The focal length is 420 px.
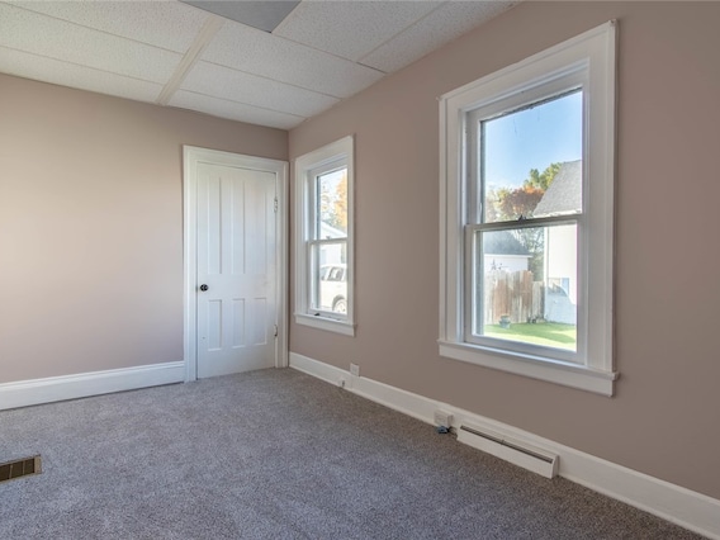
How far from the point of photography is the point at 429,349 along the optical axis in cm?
289

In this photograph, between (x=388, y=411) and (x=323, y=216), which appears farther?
(x=323, y=216)

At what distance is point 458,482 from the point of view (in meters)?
2.08

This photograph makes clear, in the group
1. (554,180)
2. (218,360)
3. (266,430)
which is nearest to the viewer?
(554,180)

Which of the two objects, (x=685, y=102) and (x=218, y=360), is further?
(x=218, y=360)

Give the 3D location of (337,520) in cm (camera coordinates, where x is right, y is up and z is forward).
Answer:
(-9, -108, 180)

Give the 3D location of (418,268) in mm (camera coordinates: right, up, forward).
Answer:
(425, 14, 2969)

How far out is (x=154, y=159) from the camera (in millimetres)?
3867

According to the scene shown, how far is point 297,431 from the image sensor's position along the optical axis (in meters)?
2.75

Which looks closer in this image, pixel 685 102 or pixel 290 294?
pixel 685 102

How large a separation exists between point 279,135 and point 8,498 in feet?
12.0

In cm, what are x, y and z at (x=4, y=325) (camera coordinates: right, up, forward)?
(-274, -42, 329)

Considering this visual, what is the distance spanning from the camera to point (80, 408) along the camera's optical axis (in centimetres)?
326

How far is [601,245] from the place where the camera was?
1.93 m

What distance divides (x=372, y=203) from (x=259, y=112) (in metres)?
1.57

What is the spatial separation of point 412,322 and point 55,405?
9.49ft

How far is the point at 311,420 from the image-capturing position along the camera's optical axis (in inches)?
116

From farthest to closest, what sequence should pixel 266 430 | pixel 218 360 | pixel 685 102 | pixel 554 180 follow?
pixel 218 360 → pixel 266 430 → pixel 554 180 → pixel 685 102

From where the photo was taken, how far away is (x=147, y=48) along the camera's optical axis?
2.83m

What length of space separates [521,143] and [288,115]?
8.21ft

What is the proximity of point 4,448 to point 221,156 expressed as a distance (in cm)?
283

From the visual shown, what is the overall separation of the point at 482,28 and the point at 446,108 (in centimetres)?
49

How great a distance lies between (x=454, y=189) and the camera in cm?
267
